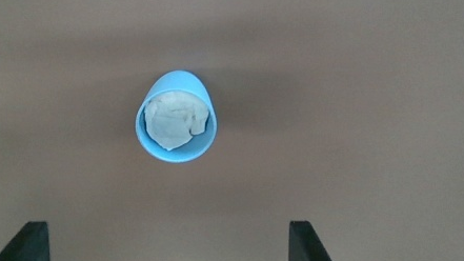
Q1. Should the gripper go up or down in the onboard camera view so it's aimed squarely at the sky-blue cup seen at (175, 81)?
A1. Up.

Q2. After a 30 inches push forward along its pointing axis, is the end effector still shy of the sky-blue cup seen at (175, 81)? Reply YES or NO.
A2. NO.

